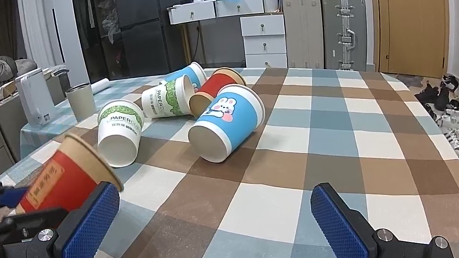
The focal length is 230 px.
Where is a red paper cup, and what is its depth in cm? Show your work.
Position in the image: (224, 76)
Edge pixels: (189, 106), (237, 72)
Size in the image = √((237 - 189)² + (106 - 72)²) = 59 px
True size ≈ 10.8 cm
Depth = focal length × true size / size in the image = 230 × 10.8 / 59 = 42.1 cm
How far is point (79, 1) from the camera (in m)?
2.45
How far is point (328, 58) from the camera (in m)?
1.76
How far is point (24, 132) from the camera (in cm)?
81.7
